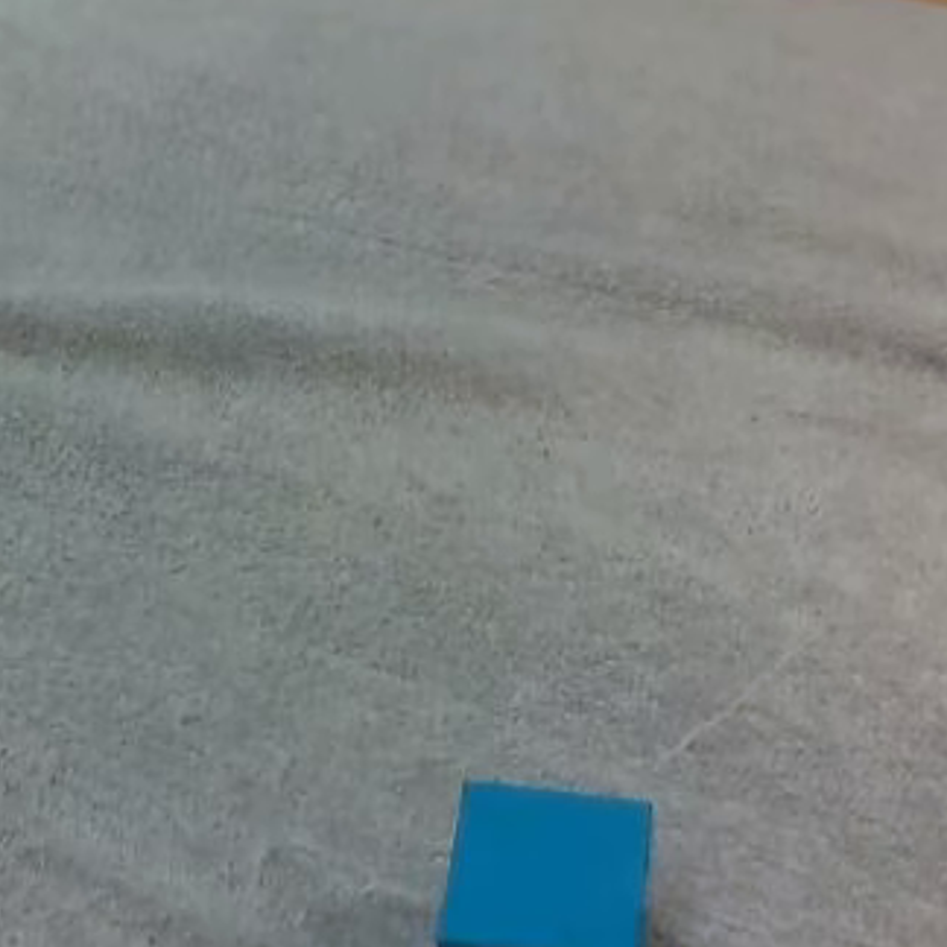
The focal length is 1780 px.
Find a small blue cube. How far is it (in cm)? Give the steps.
Location: (548, 866)
Edges: (442, 908), (643, 931)
Size in the image = sqrt((643 - 442)^2 + (931 - 908)^2) = 202 px
True size: about 4.0 cm
Depth = focal length * true size / size in the image = 1780 * 4.0 / 202 = 35.2 cm
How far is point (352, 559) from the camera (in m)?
0.47
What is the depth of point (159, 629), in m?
0.46
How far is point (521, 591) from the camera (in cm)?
45.4
